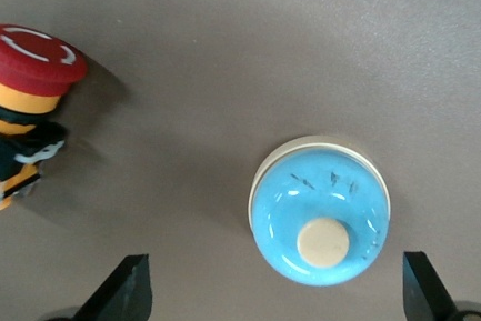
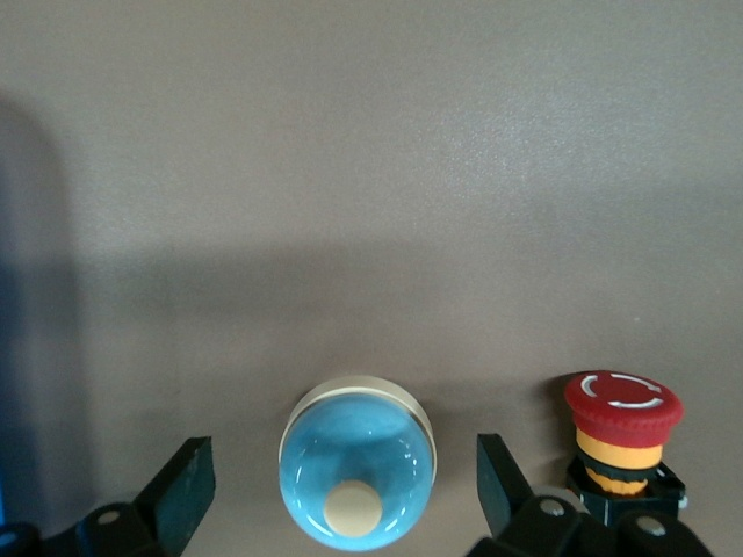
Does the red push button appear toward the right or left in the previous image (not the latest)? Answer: left
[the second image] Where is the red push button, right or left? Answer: right
